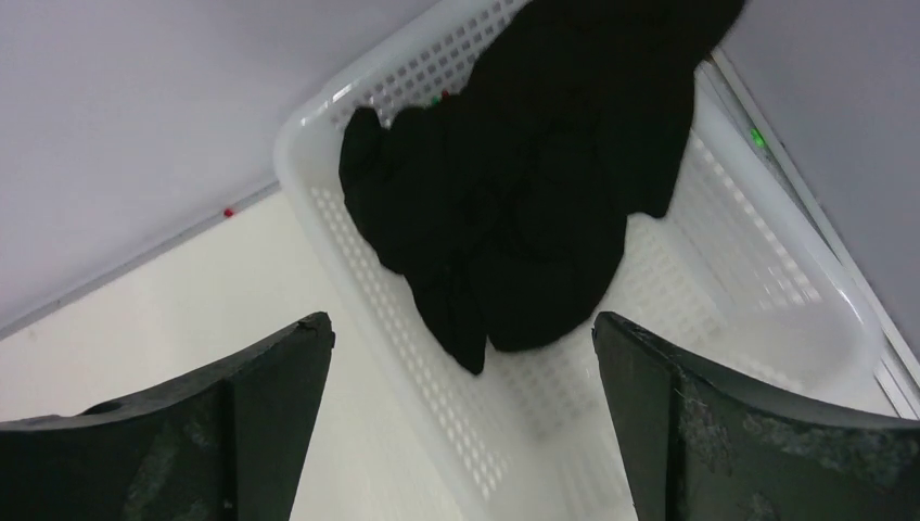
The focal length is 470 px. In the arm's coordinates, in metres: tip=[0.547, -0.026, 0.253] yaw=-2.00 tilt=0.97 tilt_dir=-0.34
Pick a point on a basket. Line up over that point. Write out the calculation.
Basket: pixel (732, 282)
Where the gripper would land: (504, 314)
Gap right in the picture: about 0.172 m
Gap up in the picture: about 0.023 m
Picture right, in the arm's axes = (cos(yaw), sin(yaw)) = (cos(-2.00), sin(-2.00)) = (-0.416, -0.909)
Picture up, in the arm's axes = (-sin(yaw), cos(yaw)) = (0.909, -0.416)
Move = gap right * picture right + gap up * picture up = 0.172 * (-0.416, -0.909) + 0.023 * (0.909, -0.416) = (-0.051, -0.166) m
New position = tip + move = (0.547, -0.026) + (-0.051, -0.166) = (0.496, -0.192) m
Distance to move = sqrt((-0.051)^2 + (-0.166)^2) = 0.174 m
Already lined up (within 0.02 m)? 0.174 >= 0.02, so no
